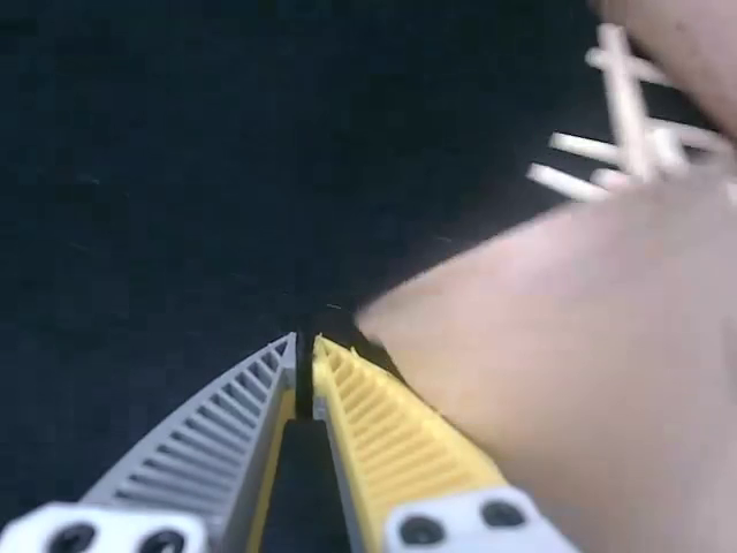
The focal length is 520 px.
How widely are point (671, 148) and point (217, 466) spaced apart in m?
0.150

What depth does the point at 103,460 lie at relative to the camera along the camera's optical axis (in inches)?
5.89

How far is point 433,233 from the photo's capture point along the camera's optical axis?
0.154 m

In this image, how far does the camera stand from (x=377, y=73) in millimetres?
161

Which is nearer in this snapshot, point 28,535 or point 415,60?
point 28,535

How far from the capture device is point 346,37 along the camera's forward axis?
0.163 meters

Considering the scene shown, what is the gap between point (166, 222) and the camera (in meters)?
0.158

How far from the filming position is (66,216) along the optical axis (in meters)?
0.160

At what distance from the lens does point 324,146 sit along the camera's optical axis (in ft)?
0.521

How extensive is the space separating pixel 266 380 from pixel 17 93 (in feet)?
0.426

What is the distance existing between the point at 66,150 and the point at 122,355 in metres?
0.066

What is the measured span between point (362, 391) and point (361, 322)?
4.1 cm

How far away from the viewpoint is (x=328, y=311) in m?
0.152

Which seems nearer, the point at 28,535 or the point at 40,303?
the point at 28,535

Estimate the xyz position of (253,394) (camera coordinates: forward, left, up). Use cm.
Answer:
(11.0, 2.1, -2.6)

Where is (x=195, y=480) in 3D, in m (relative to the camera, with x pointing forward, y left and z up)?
(0.084, 0.026, -0.034)

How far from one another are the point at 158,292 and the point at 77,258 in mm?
27

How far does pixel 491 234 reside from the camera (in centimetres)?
15.3

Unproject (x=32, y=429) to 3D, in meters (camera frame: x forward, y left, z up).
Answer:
(0.152, 0.094, -0.046)

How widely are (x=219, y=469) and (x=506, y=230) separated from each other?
0.341 feet
